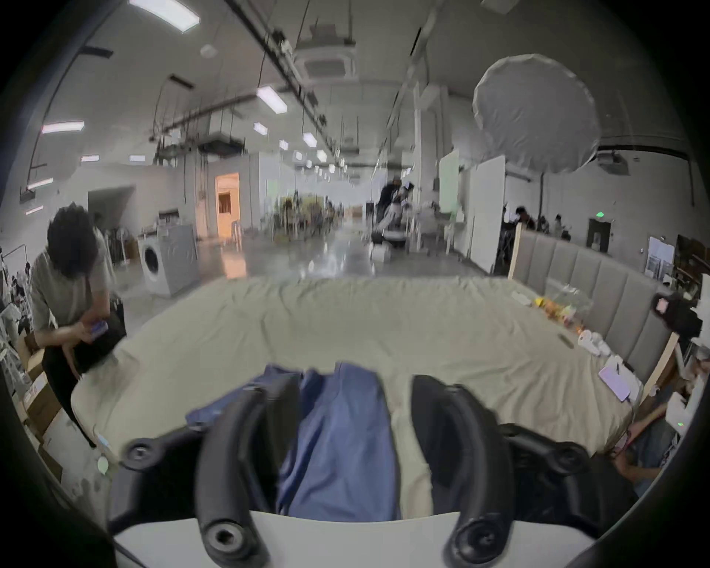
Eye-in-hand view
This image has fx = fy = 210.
In this photo, of point (313,237) and point (400,196), the more distant one is point (313,237).
The distance between the lens and point (449,215) is 11.9 ft.
In this photo, of point (459,260) and point (237,115), the more distant one is point (237,115).
